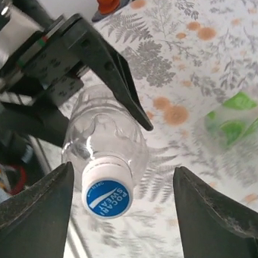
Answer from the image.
> Along the approach direction, how far is the green-tinted bottle located at (x=233, y=121) past the fingertips? Say it as you would aloud.
twenty-three centimetres
> Estimate the left/right move needed to align the gripper with the green-tinted bottle located at (x=233, y=121). Say it as you would aloud.
seventeen centimetres to the right
